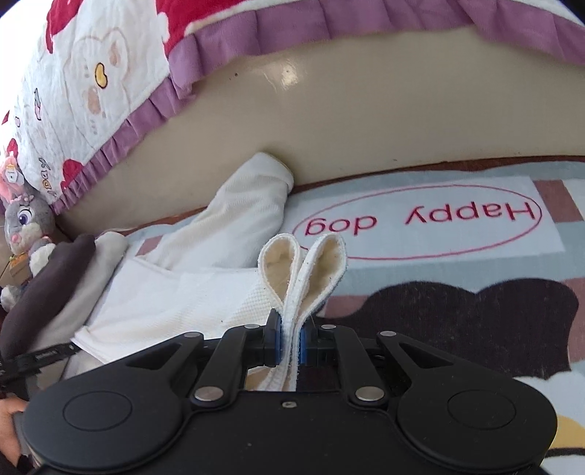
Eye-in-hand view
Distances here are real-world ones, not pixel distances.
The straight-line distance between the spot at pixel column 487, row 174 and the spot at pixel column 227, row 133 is 32.9 centimeters.
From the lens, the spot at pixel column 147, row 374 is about 5.9 centimeters away.
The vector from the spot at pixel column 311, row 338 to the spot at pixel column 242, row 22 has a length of 24.9 centimeters.
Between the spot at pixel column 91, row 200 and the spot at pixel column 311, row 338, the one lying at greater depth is the spot at pixel column 91, row 200.
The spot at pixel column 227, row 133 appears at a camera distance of 33.6 centimeters.
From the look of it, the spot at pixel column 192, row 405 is 5.1 centimeters from the camera.
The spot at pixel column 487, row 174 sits 24.0 centimeters from the camera.
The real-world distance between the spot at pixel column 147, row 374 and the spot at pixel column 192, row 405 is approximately 1.7 centimeters.
